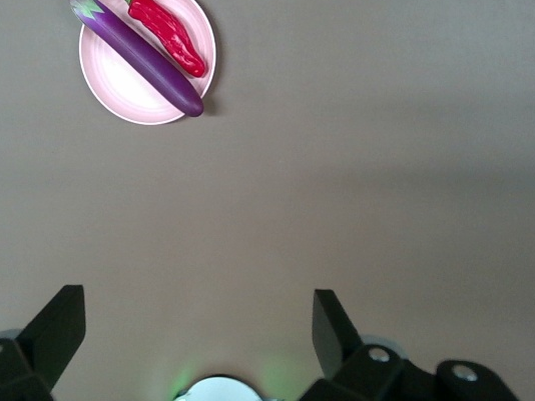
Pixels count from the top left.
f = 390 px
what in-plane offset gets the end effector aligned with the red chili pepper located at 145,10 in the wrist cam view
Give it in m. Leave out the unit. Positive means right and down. [-0.093, -0.235]
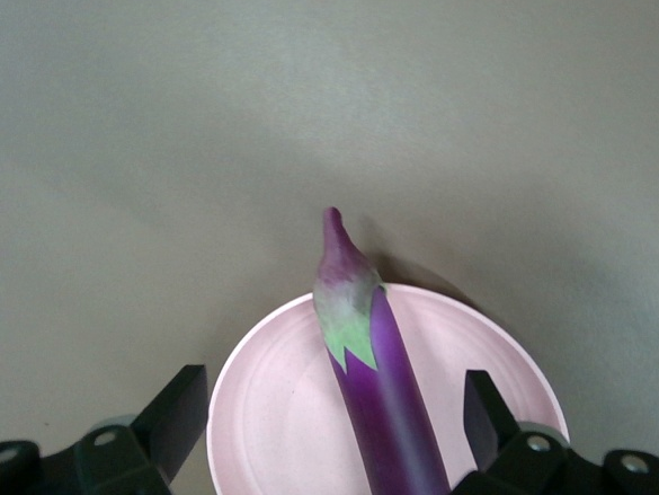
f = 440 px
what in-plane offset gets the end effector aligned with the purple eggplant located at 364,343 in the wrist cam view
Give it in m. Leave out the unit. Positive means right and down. [0.010, -0.011]
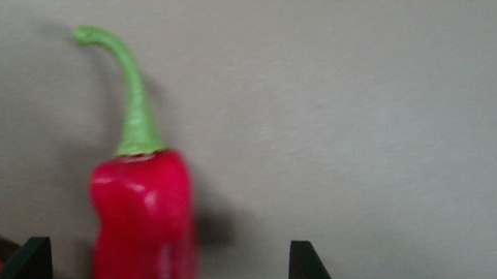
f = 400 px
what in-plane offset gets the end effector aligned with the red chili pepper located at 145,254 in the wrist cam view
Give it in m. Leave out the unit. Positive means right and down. [-0.006, -0.020]
